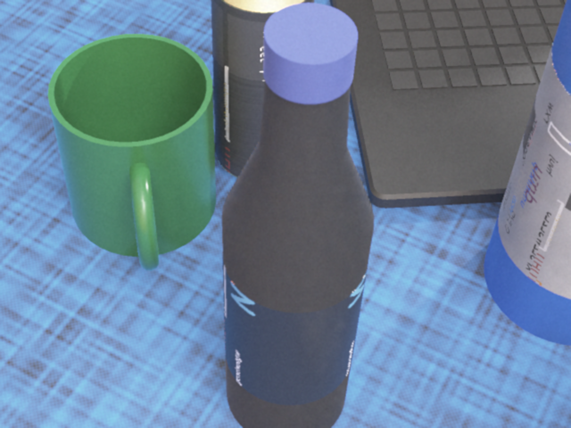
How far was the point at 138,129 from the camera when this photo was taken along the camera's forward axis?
1.894 feet

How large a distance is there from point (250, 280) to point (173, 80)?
198 mm

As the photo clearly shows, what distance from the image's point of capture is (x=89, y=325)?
1.679 ft

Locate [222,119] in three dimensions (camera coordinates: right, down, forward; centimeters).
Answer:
(-3.5, -5.3, 54.8)

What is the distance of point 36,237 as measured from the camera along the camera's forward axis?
54.7 centimetres

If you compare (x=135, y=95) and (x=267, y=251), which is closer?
(x=267, y=251)

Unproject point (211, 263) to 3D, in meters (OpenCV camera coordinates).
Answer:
(-0.041, 0.027, 0.540)

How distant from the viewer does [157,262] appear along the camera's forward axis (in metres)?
0.493

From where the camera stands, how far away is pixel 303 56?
1.003 ft

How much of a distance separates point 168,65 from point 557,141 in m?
0.217

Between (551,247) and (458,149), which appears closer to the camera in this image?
(551,247)

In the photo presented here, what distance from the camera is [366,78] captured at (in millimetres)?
622

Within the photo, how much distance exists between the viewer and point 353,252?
37.0 cm

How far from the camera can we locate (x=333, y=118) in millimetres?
326

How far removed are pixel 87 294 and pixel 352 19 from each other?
0.266 metres

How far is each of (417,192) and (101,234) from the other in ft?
0.589

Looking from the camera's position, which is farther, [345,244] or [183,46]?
[183,46]
